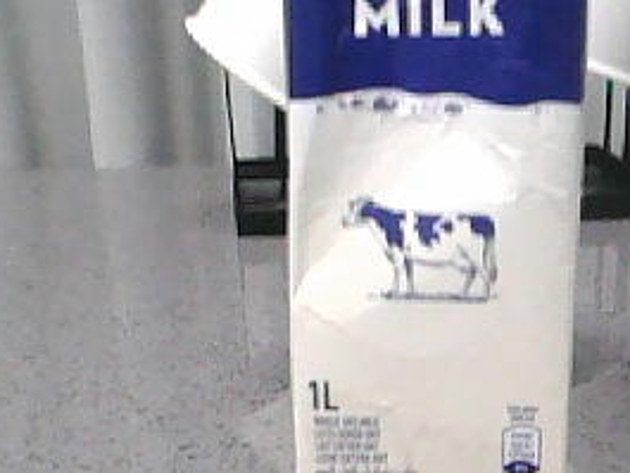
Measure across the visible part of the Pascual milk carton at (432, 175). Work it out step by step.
Actual span ≈ 7.1 cm
Edge pixels: (291, 175), (581, 175)
Span in the image = 581 − 291 = 290 px
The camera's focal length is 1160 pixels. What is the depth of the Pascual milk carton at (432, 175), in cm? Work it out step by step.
Depth = focal length × actual span / span in the image = 1160 × 7.1 / 290 = 28.4 cm
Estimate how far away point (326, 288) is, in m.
0.29
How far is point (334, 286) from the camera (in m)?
0.29
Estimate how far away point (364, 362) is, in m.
0.30
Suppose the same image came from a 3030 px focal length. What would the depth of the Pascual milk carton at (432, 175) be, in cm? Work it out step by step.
Depth = focal length × actual span / span in the image = 3030 × 7.1 / 290 = 74.2 cm
